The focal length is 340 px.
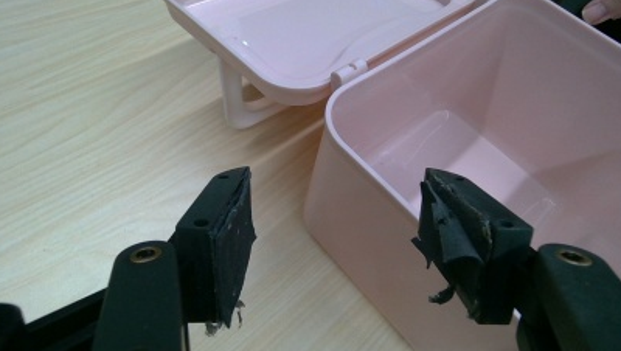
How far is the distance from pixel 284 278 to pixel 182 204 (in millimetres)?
98

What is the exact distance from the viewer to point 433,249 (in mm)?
93

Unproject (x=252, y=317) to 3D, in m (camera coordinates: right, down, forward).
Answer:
(-0.040, 0.097, 0.228)

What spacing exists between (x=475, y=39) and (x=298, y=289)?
0.232 metres

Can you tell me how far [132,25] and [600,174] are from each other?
456mm

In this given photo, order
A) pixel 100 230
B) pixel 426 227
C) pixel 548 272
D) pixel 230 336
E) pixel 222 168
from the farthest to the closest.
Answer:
pixel 222 168 > pixel 100 230 > pixel 230 336 > pixel 426 227 > pixel 548 272

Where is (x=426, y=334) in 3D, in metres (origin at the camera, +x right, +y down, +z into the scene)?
(0.069, 0.095, 0.201)

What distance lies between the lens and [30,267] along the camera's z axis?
0.224 metres

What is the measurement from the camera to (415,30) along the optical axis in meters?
0.219

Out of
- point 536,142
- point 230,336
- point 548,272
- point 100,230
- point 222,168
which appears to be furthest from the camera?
point 536,142

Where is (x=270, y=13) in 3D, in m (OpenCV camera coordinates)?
(-0.029, -0.120, 0.250)

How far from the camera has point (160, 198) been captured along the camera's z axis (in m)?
0.261

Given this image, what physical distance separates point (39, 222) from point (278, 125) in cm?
19.8

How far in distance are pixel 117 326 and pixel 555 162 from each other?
351 millimetres

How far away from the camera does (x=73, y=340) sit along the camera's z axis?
0.198 feet

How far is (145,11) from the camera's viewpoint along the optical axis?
36.3 centimetres

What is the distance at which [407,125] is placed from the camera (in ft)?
1.056

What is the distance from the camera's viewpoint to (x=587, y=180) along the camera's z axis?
0.283 meters

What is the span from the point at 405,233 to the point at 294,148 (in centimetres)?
16.7

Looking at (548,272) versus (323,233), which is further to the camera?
(323,233)

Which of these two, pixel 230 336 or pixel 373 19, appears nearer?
pixel 230 336

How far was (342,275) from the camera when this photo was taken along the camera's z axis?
0.825 feet

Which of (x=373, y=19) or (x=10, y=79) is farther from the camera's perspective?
(x=10, y=79)
